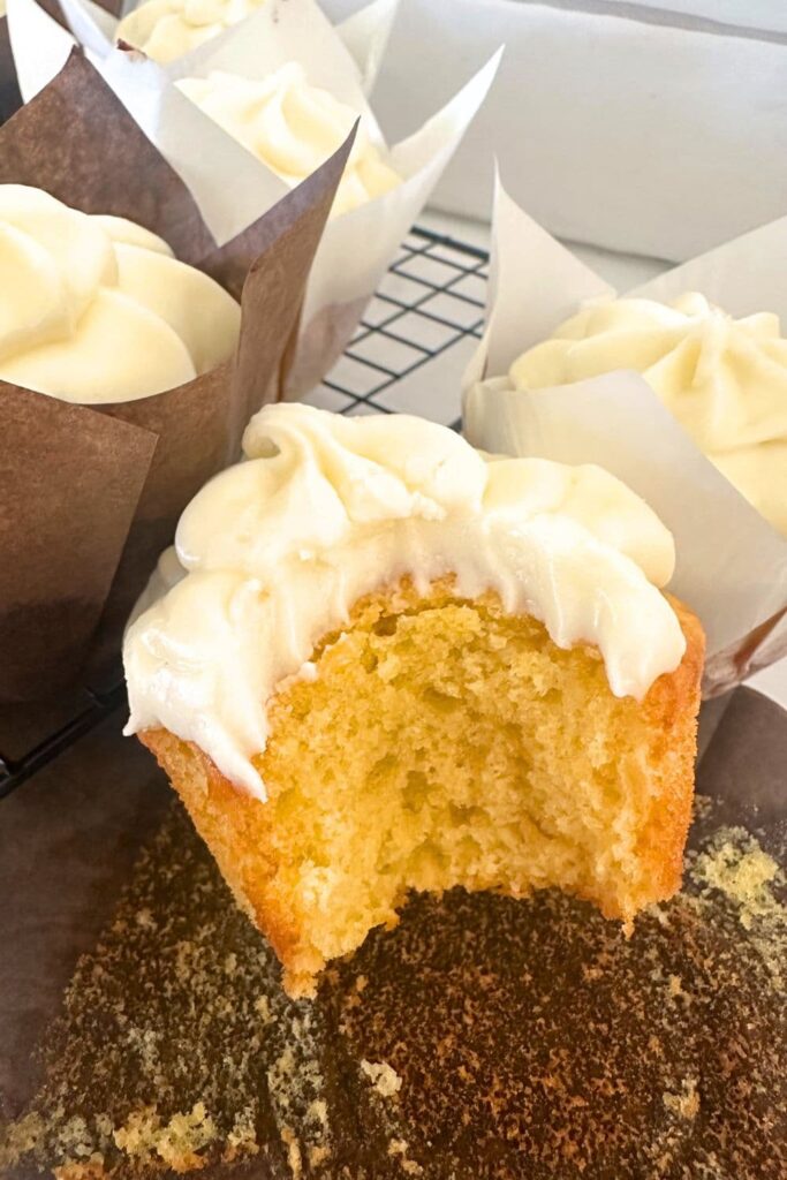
Jaw opening for the swirl of frosting at (360, 546)? -> ~6.2 cm.
Judging by the image, how wide do you think the bitten cupcake at (416, 679) is? -> ~6.9 cm.
What's the camera's distance to the swirl of frosting at (360, 546)? -> ~19.4 cm.
